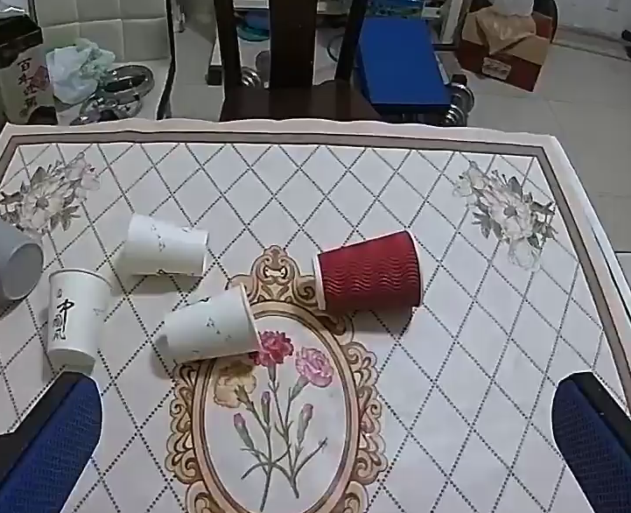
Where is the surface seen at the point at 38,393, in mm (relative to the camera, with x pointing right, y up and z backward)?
(-291, -148, -504)

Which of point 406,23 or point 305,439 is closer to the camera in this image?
point 305,439

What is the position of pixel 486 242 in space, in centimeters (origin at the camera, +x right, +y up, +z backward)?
(21.9, 1.7, -67.2)

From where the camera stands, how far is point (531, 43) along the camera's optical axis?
198.9 cm

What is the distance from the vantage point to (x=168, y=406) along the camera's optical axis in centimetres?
51.3

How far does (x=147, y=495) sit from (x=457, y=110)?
1742 millimetres

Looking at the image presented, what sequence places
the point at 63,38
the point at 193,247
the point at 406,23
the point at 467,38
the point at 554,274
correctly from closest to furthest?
the point at 193,247, the point at 554,274, the point at 63,38, the point at 406,23, the point at 467,38

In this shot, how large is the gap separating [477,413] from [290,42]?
1046 mm

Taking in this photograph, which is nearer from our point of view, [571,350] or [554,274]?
[571,350]

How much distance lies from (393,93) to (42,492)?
1.710 metres

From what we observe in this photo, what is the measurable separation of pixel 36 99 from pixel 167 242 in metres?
0.810

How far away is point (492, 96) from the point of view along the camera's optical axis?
6.857 feet

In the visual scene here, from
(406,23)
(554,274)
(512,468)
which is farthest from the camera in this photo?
(406,23)

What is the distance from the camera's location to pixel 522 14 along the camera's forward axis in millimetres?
1964

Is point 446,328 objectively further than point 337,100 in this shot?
No

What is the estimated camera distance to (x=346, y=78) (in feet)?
4.659

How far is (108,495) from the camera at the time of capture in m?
0.451

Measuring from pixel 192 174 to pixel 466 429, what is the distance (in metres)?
0.470

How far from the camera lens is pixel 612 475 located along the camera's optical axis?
0.268ft

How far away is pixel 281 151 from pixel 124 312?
31.8 cm

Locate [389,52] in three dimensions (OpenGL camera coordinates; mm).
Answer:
(257, 711, -1787)

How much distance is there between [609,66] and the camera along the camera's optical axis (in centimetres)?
241.0

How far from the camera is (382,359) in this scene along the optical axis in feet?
1.850
